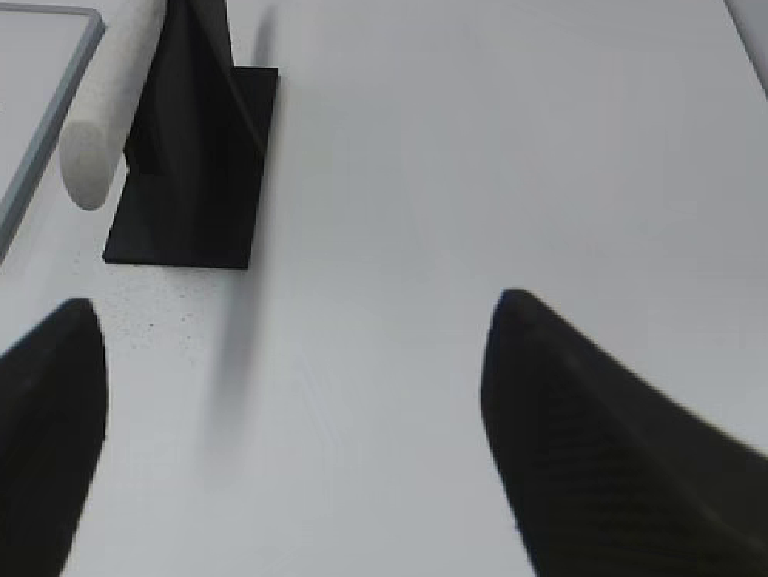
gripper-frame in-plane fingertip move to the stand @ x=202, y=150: Left: 4.8 centimetres, down: 7.9 centimetres.
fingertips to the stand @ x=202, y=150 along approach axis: 29.9 centimetres.
